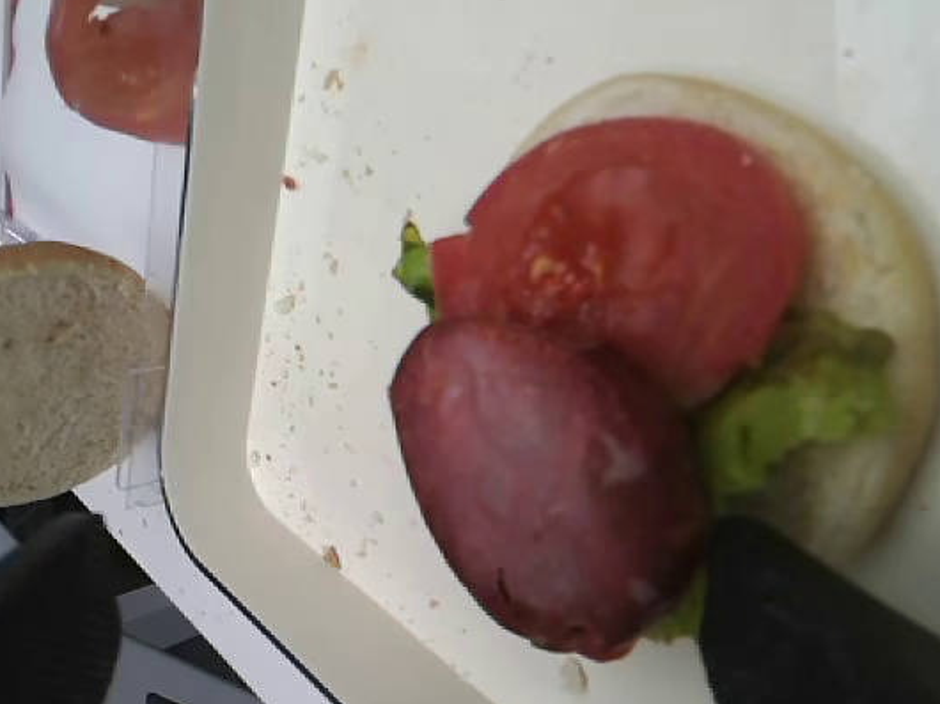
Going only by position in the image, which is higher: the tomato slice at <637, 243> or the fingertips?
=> the tomato slice at <637, 243>
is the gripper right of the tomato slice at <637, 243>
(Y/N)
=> N
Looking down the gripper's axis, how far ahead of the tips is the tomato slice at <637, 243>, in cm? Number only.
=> 2.7
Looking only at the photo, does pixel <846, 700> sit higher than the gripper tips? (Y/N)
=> N
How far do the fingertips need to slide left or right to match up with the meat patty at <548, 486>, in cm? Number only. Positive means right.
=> 2.1
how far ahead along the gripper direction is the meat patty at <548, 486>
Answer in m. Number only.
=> 0.014
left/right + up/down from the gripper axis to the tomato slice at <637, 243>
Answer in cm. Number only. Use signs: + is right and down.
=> 3.4, -4.0
